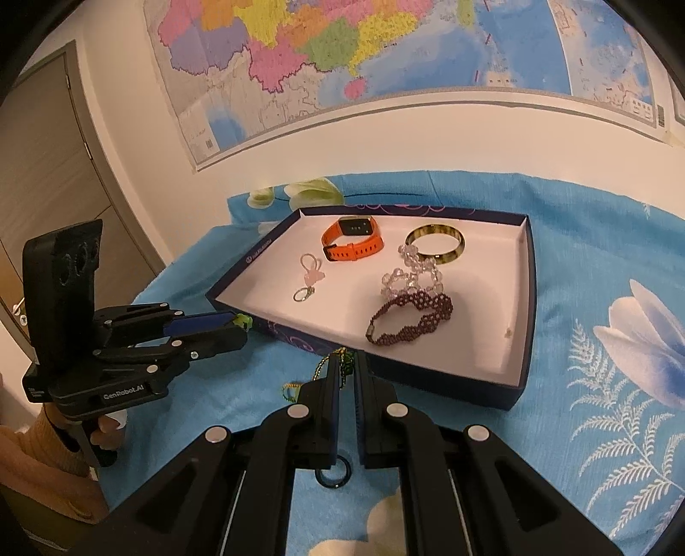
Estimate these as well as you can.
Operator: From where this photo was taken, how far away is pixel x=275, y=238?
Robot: I'd estimate 334 millimetres.
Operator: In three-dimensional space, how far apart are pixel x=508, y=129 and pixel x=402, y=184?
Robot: It's about 164 millimetres.
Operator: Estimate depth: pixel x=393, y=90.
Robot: Looks like 253 millimetres.
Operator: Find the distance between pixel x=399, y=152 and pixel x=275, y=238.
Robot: It's about 207 millimetres.
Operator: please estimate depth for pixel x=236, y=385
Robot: 200 millimetres.
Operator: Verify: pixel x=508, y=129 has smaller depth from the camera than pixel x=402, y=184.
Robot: yes
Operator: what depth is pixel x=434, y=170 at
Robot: It's roughly 308 millimetres from the lens.
